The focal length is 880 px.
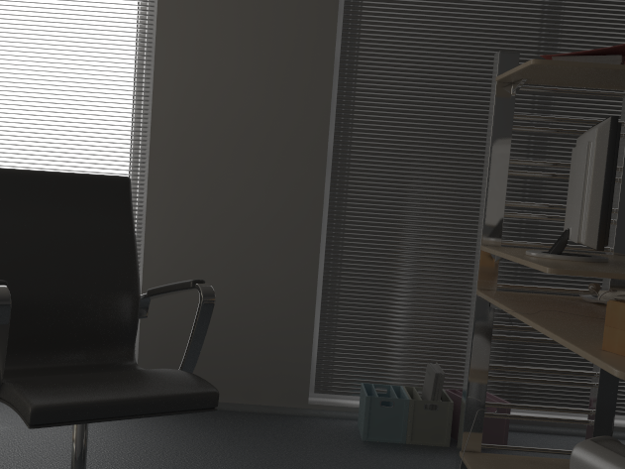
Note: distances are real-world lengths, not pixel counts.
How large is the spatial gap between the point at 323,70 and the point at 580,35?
117 centimetres

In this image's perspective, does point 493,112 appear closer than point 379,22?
Yes

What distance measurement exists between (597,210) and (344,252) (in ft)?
5.57

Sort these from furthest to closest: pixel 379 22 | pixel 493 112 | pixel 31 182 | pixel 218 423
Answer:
pixel 379 22 → pixel 218 423 → pixel 493 112 → pixel 31 182

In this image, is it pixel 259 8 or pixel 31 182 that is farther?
pixel 259 8

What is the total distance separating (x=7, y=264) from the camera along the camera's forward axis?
7.67 ft

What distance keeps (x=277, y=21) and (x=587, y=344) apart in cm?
233

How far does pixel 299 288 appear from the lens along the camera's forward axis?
13.1ft

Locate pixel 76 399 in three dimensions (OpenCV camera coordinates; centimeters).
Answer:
(-54, 38, 197)

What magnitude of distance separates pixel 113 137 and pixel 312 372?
146 centimetres

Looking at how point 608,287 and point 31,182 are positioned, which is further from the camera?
point 608,287

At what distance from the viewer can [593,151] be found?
8.24 feet

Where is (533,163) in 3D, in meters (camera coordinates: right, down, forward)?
(0.78, -0.25, 3.17)

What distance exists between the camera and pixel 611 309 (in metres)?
2.03

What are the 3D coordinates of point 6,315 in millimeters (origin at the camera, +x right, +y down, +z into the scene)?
(-704, 187, 1985)

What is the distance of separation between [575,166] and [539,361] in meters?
1.58

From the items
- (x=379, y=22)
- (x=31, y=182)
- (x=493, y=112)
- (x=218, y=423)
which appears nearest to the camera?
(x=31, y=182)

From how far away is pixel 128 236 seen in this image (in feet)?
8.45

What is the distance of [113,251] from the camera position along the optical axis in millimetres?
2532

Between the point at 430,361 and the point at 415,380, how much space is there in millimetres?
112

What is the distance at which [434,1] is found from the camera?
4012mm

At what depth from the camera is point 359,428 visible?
12.7ft

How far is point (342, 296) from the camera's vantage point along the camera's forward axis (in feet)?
13.4
